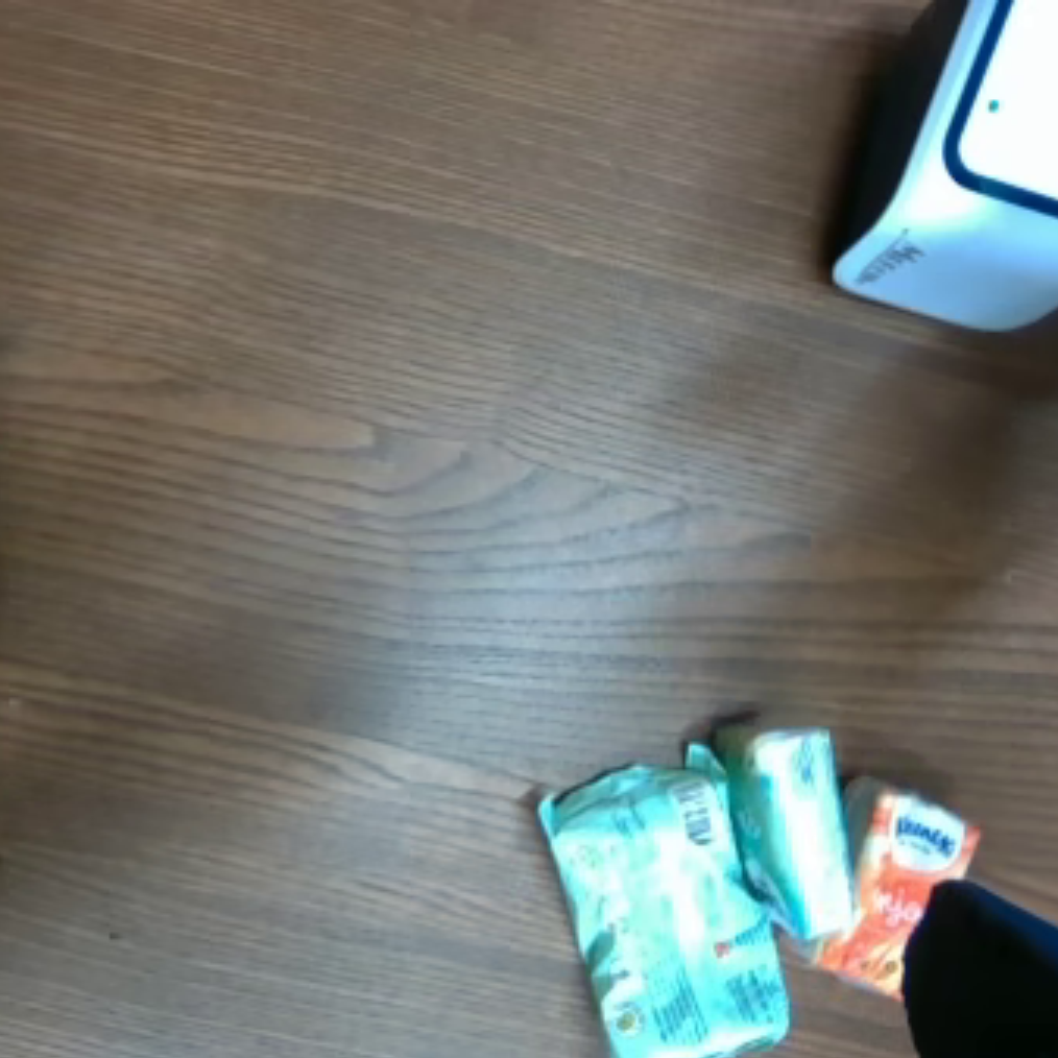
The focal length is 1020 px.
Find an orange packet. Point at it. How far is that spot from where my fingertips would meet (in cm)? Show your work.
Where the fingertips would meet: at (406, 925), depth ≈ 9.5 cm
Orange packet: at (915, 840), depth ≈ 39.5 cm
Forward = object depth − fingertip depth = 39.5 − 9.5 = 30.0 cm
Right of the fingertips ≈ 19.6 cm
Down from the fingertips ≈ 7.3 cm
Total distance = √(forward² + right² + down²) = √(30.0² + 19.6² + 7.3²) = 36.6 cm
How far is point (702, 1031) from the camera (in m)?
0.378
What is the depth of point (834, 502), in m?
0.427
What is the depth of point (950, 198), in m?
0.368
